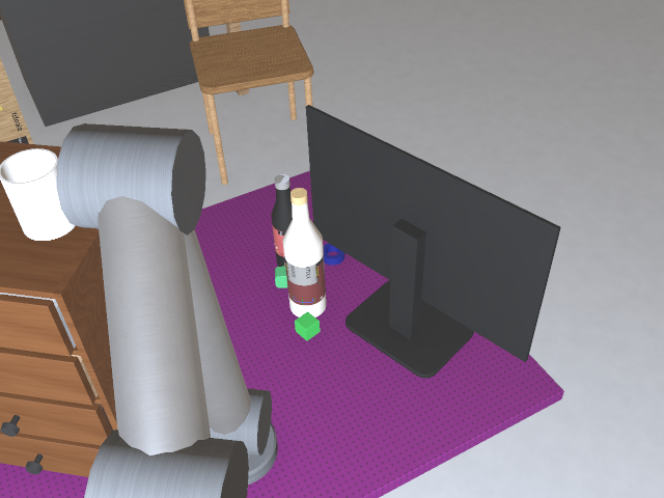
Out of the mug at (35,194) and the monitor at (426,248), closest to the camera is the mug.
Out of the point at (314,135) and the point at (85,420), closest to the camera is the point at (85,420).
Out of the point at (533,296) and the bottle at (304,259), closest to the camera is the point at (533,296).
